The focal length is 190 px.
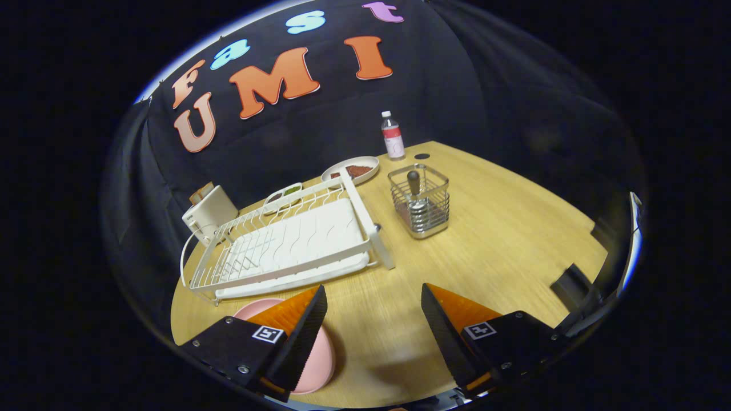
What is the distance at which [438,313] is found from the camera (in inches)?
3.63

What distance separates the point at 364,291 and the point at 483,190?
32.7 centimetres

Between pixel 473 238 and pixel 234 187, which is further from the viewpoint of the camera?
pixel 234 187

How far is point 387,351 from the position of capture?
0.15 meters

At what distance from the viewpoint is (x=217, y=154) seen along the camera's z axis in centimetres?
56.6

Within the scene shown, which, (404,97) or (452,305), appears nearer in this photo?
(452,305)

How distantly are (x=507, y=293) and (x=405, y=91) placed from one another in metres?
0.80

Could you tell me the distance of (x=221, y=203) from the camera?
1.629 ft

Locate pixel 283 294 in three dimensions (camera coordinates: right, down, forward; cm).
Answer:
(-14.6, 15.7, 26.3)

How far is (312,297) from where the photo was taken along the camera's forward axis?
121 millimetres

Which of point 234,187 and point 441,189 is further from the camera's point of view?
point 234,187

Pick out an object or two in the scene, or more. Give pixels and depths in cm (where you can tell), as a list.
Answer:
- light wooden table [513,239]: 22.1 cm
- white wire dish rack [291,239]
- clear plastic bottle [393,136]
- square metal wire basket [419,202]
- round pink plate [317,365]

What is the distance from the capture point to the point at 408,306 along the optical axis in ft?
0.65

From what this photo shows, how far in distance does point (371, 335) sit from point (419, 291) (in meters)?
0.09

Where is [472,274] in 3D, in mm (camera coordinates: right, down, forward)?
(131, 91, 205)

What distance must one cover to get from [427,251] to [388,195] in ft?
0.72

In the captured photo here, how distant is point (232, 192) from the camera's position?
691mm

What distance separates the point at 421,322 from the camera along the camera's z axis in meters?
0.17
